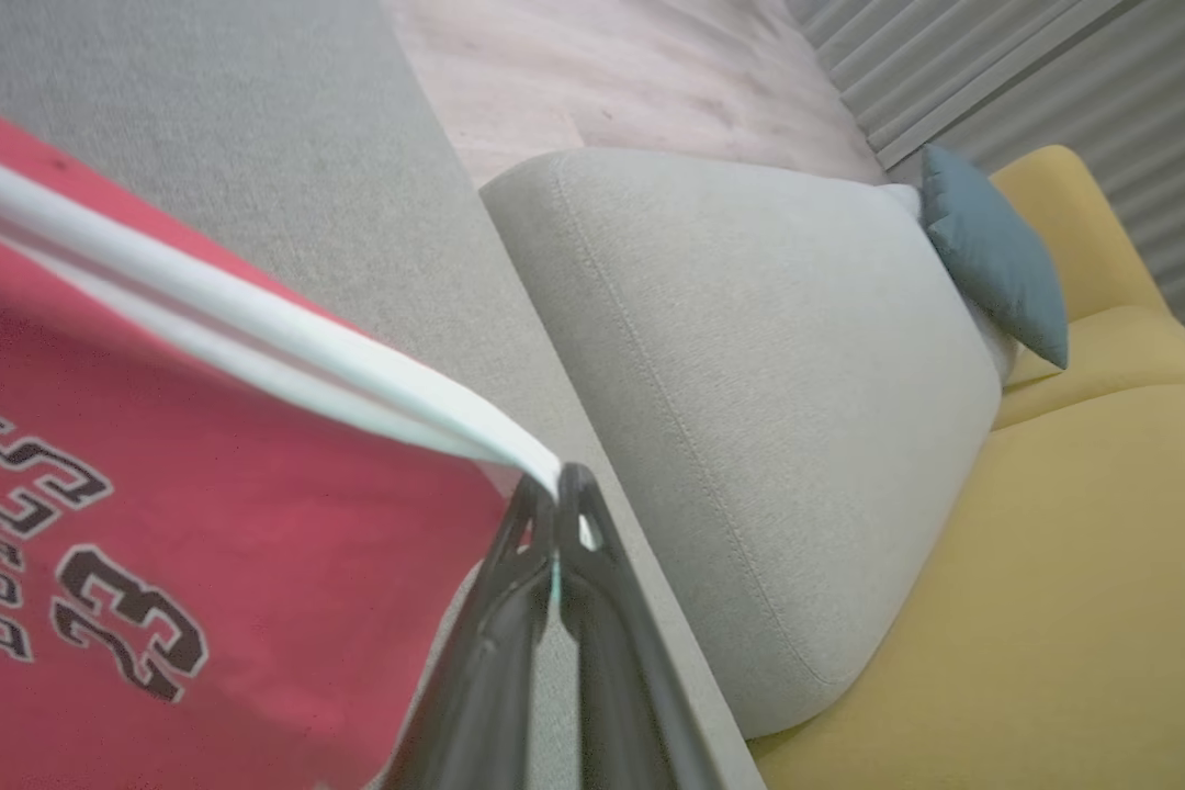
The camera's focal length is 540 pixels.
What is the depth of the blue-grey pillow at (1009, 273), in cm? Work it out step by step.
Actual size ≈ 50.9 cm
Endpoints: (923, 175), (1068, 341)
Size in pixels = √((1068 − 923)² + (341 − 175)²) = 220 px
Depth = focal length × actual size / size in pixels = 540 × 50.9 / 220 = 124.9 cm
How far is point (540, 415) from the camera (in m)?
0.296
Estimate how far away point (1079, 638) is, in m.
0.417
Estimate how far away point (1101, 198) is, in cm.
187.0
